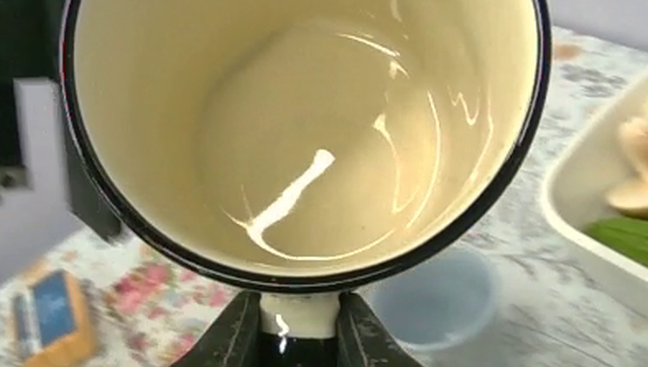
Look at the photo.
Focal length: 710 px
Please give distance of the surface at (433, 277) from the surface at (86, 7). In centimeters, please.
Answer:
Straight line: 39.3 cm.
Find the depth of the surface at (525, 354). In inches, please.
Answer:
Estimated at 20.1 in.
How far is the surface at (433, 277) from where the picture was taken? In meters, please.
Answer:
The depth is 0.493 m.
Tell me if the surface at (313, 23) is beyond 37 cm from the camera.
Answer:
No
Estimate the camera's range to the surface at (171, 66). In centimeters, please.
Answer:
Approximately 15.4 cm.
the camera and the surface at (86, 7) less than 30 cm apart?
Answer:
Yes
